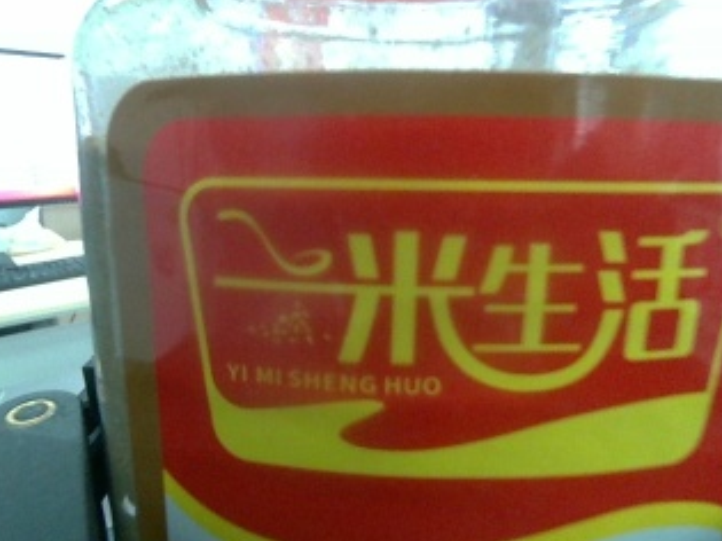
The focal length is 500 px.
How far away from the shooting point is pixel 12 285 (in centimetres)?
104.9

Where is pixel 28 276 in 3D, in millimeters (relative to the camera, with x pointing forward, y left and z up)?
(1102, 762, -13)

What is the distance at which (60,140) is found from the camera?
1189 millimetres

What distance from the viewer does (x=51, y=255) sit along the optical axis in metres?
1.267

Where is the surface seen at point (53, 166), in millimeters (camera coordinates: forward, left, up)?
(1194, 761, 259)

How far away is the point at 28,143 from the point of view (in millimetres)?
1146

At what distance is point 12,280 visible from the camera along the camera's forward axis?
1072 millimetres

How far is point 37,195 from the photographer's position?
1.185m

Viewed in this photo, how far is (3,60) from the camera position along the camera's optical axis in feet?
3.564

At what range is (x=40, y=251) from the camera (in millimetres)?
1302

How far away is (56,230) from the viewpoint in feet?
4.600

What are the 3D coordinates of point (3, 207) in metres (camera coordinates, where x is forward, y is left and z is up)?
(1.147, 0.856, 0.151)
